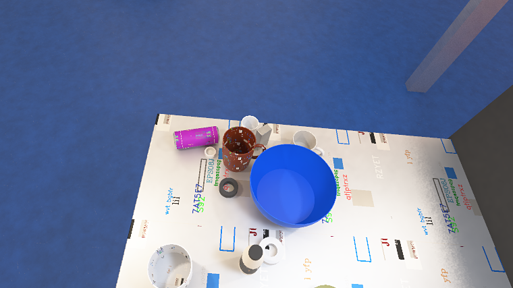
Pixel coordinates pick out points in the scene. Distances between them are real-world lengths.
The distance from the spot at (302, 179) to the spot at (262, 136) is 17.2 centimeters.
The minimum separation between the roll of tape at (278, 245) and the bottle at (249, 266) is 0.8 centimeters.
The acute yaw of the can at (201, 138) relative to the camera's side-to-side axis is 15 deg.
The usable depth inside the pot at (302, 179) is 9.3 centimeters.
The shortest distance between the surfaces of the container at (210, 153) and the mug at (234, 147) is 2.2 centimeters.
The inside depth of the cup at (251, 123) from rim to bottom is 4.0 centimeters.
